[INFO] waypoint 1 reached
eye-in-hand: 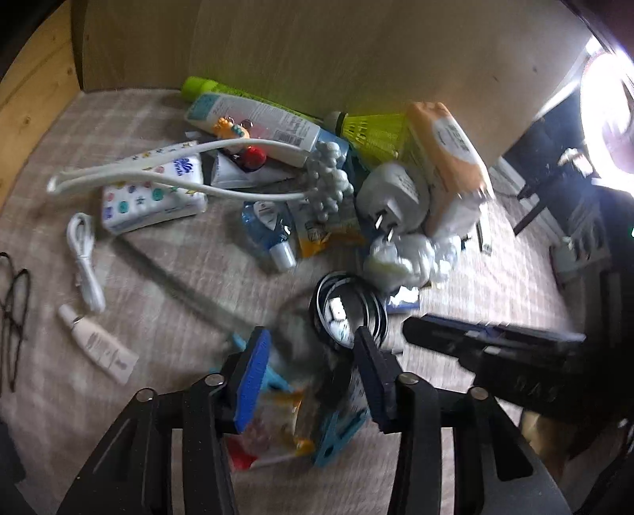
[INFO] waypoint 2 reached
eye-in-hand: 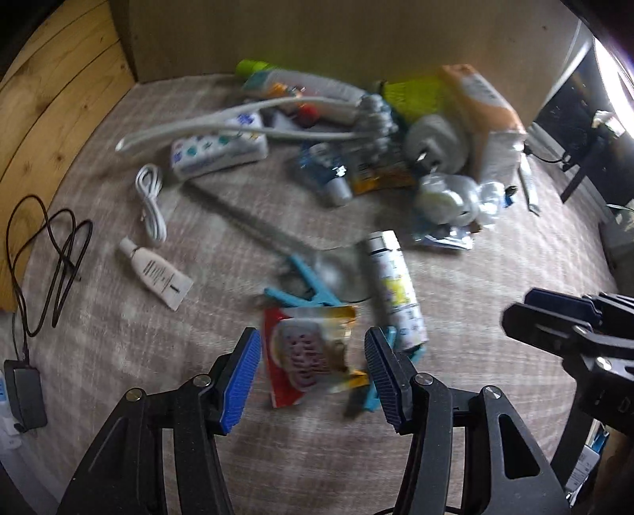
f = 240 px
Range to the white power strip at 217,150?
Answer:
15.6 centimeters
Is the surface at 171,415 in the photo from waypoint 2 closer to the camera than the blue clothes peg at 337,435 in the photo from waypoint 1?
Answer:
Yes
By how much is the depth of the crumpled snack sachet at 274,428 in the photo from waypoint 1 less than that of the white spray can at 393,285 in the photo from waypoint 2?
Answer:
3.2 centimeters
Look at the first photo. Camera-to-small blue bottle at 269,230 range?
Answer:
16.2 centimeters
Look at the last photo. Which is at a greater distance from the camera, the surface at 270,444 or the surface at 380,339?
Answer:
The surface at 270,444
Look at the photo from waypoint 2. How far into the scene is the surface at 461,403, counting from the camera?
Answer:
6.5 centimeters
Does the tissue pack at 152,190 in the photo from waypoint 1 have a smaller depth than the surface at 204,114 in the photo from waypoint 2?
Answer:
Yes
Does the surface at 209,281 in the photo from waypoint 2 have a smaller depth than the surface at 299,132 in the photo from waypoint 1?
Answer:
Yes
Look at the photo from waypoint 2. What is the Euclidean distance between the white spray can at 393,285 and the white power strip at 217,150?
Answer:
15.6 centimeters
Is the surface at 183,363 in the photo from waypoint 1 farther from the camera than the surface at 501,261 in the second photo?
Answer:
No
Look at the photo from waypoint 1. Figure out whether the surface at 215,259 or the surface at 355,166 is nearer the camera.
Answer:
The surface at 215,259
